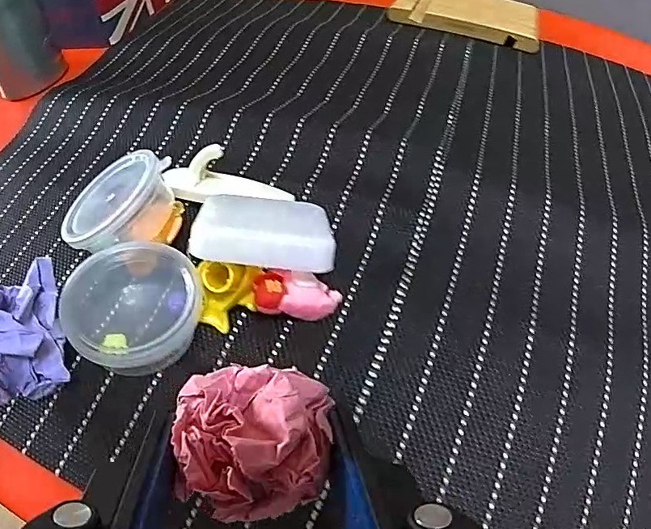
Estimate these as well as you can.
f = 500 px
Does the photo show a purple paper ball? Reply YES or NO.
YES
Tell me how far into the scene the spot at pixel (154, 35) sits, measured from the camera. Measure in centimetres. Answer in a sentence.
That's 39.9 centimetres.
Locate a crumpled pink paper ball and estimate the distance from the camera (centimetres).
(253, 440), 9.6 centimetres
